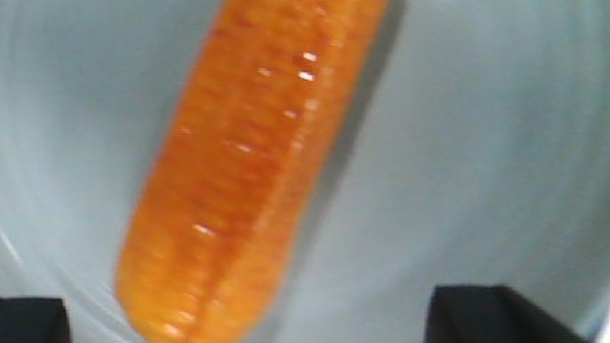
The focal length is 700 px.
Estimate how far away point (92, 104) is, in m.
0.206
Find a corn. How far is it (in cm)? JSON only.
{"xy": [271, 101], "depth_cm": 15.6}
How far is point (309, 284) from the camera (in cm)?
19.7
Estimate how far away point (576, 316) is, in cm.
15.9
